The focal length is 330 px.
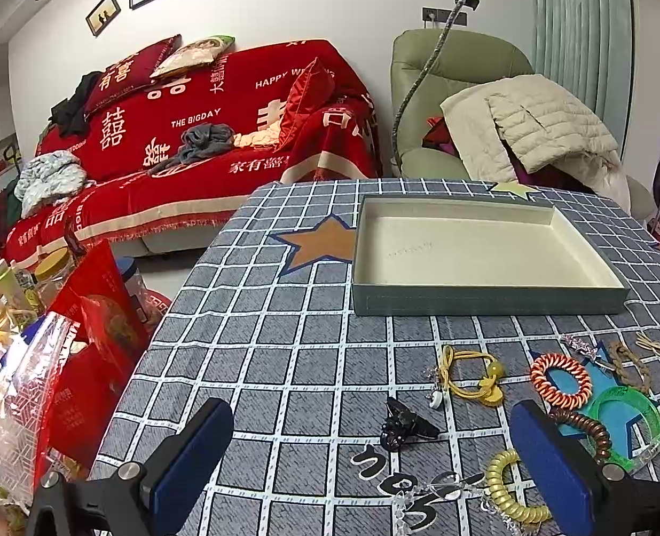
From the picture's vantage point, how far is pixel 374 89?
1622mm

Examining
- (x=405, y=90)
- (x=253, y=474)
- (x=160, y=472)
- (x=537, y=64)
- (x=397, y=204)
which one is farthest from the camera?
(x=537, y=64)

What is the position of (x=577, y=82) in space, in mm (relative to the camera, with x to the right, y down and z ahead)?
(1109, -940, 1045)

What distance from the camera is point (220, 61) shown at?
1.475 metres

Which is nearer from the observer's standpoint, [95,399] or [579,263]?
[95,399]

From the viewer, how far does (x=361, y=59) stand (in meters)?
1.555

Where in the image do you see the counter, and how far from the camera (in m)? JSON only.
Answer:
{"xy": [281, 369], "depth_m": 0.252}

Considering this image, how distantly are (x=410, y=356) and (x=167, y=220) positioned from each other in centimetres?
124.9

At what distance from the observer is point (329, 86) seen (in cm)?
121.9

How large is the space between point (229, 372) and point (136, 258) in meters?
1.564

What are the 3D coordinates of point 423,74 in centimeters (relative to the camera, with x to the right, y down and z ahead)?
(25.4, -58.2, 82.9)

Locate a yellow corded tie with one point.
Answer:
(473,375)

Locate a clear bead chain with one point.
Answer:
(452,529)

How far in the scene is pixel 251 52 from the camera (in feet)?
4.803

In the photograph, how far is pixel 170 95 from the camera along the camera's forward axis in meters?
1.539

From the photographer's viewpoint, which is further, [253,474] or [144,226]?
[144,226]

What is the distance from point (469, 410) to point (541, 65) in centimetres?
202.6

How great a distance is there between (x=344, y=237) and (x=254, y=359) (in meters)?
0.212

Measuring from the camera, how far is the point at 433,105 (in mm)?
1194

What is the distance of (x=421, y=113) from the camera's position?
119.5 centimetres
